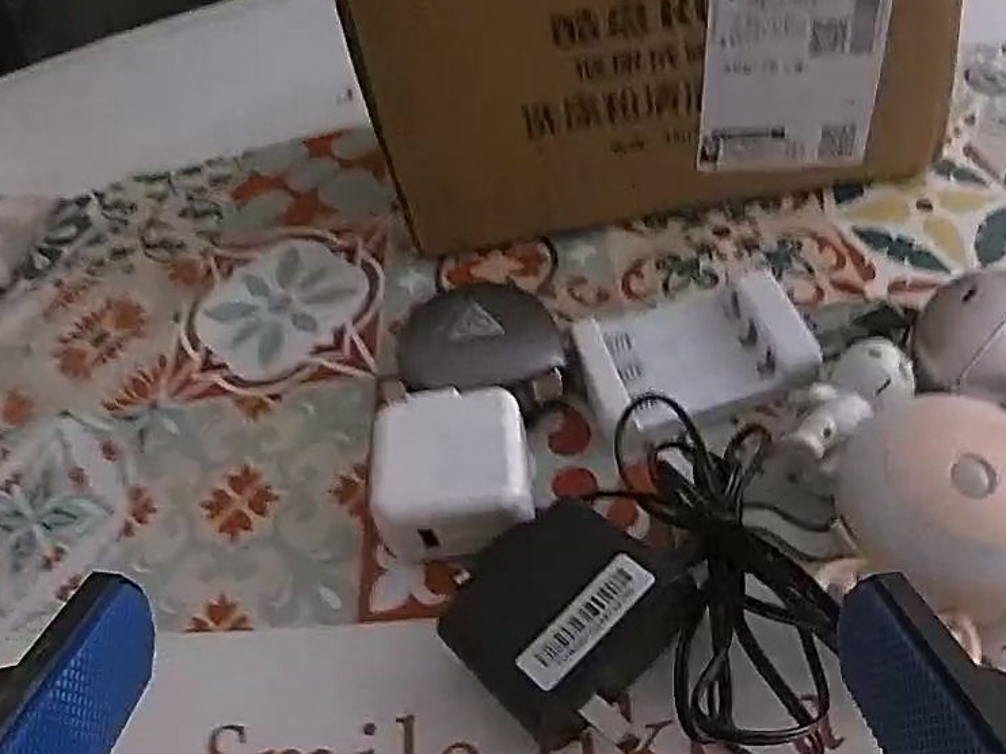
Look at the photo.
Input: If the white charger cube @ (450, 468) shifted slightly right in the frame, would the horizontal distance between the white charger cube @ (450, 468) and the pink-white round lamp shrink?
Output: yes
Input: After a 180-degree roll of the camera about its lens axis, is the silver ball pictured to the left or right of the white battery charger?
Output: left
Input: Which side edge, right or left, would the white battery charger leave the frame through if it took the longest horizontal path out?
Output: left
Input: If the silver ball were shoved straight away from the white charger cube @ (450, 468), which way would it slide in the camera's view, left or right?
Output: right
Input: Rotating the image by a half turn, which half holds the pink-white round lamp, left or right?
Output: left
